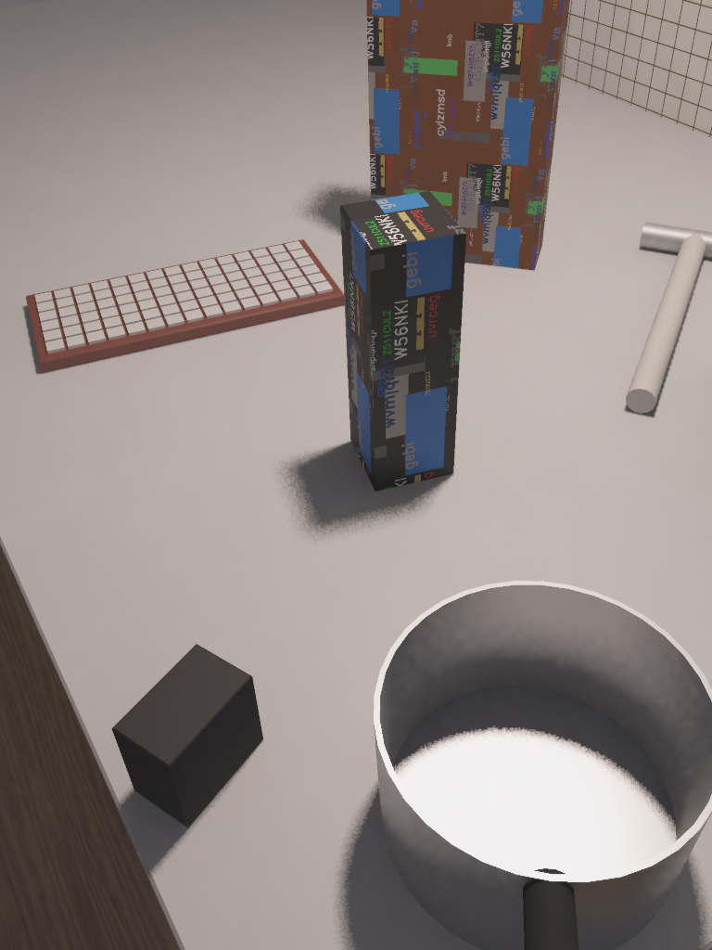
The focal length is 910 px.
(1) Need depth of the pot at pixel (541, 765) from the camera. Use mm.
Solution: About 525 mm.
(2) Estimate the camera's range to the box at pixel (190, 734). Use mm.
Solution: Roughly 478 mm.
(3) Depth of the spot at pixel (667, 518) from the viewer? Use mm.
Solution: Depth: 679 mm.
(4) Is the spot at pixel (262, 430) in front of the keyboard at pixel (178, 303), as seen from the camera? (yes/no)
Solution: Yes.
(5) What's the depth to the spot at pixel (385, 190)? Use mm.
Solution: Its depth is about 952 mm.
